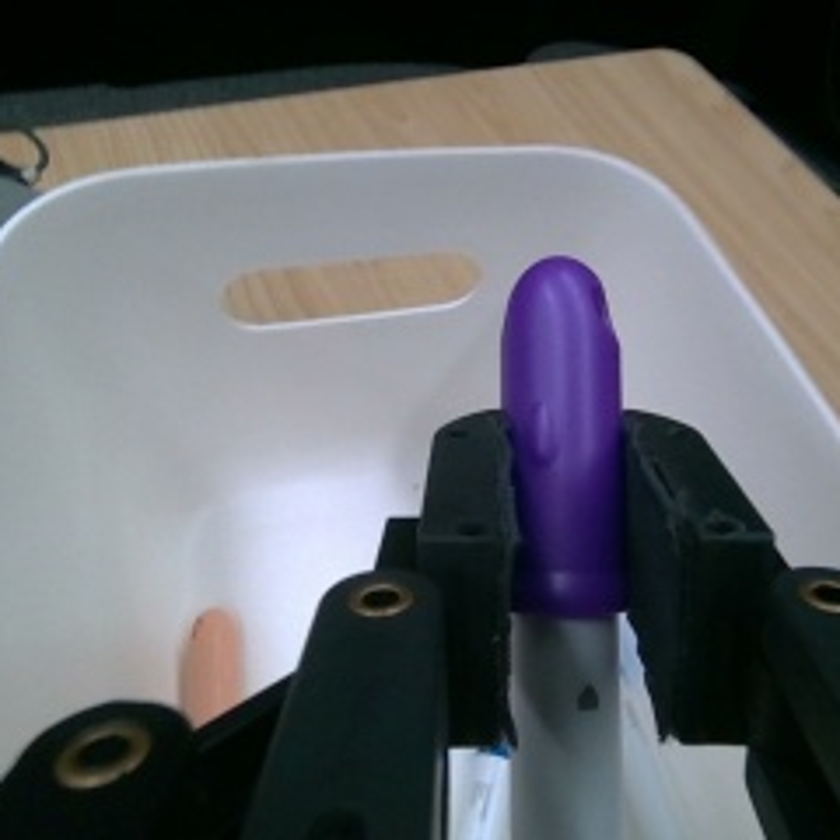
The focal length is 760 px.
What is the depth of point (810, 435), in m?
0.18
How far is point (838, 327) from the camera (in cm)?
41.8
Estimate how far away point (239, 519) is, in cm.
28.8
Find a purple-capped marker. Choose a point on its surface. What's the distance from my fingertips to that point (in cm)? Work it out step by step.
Where the fingertips would meet: pixel (559, 464), depth ≈ 11.2 cm
Purple-capped marker: pixel (558, 344), depth ≈ 10.2 cm
Forward = object depth - fingertip depth = 10.2 - 11.2 = -1.0 cm
Right of the fingertips ≈ -0.1 cm
Down from the fingertips ≈ -1.7 cm
Straight-line distance = √(forward² + right² + down²) = √((-1.0)² + (-0.1)² + (-1.7)²) = 2.0 cm
